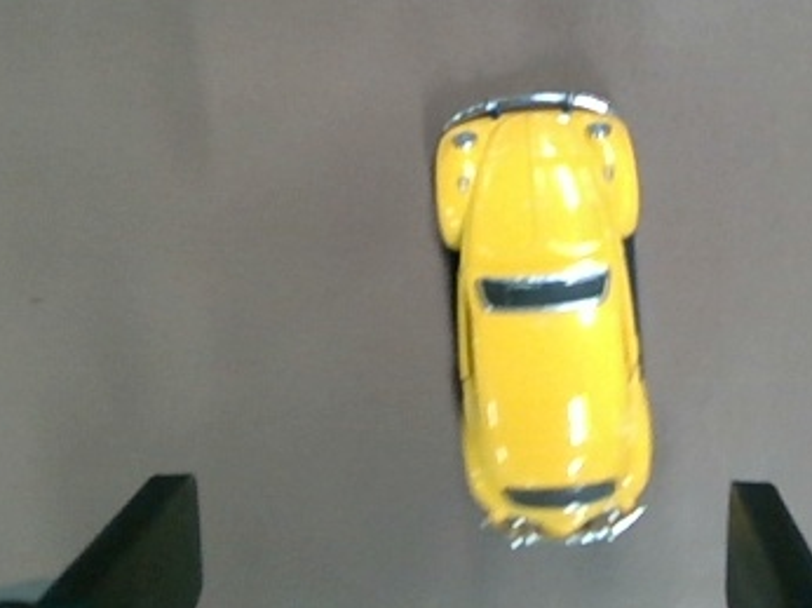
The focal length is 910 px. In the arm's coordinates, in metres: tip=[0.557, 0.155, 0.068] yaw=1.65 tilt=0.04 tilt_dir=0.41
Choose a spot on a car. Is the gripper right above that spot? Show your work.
Car: at (547, 341)
Going straight down, the gripper lands at: (479, 409)
Error right in the picture ≈ 0.015 m
Error up in the picture ≈ 0.017 m
Picture right, in the arm's axes = (cos(yaw), sin(yaw)) = (cos(1.65), sin(1.65)) = (-0.079, 0.997)
Picture up, in the arm's axes = (-sin(yaw), cos(yaw)) = (-0.997, -0.079)
Move = error right * picture right + error up * picture up = 0.015 * (-0.079, 0.997) + 0.017 * (-0.997, -0.079) = (-0.018, 0.014) m
Goal = tip + move = (0.557, 0.155) + (-0.018, 0.014) = (0.539, 0.169) m
Length of the move = sqrt((-0.018)^2 + 0.014^2) = 0.023 m
Lined up (within 0.02 m)? 0.023 >= 0.02, so no
